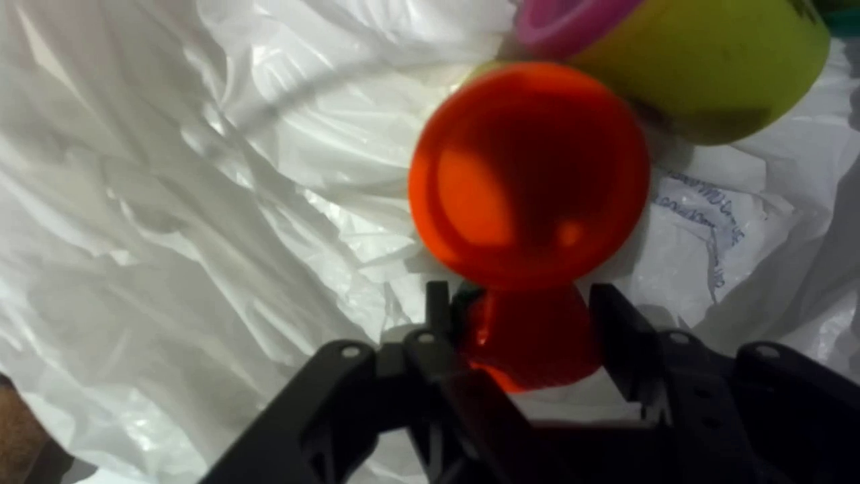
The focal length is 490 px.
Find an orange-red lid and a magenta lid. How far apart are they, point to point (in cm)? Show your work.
Orange-red lid: at (529, 170), depth ~ 10.6 cm
Magenta lid: at (562, 25), depth ~ 10.0 cm
Difference in the image plane ~ 2.9 cm
Depth difference = 10.6 - 10.0 = 0.6 cm
Distance = sqrt(difference in the image plane**2 + depth difference**2) = sqrt(2.9**2 + 0.6**2) = 3.0 cm
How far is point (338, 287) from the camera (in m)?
0.174
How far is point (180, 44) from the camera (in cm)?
13.6
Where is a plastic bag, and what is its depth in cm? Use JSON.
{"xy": [213, 118], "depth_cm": 14.5}
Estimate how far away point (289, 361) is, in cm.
16.3
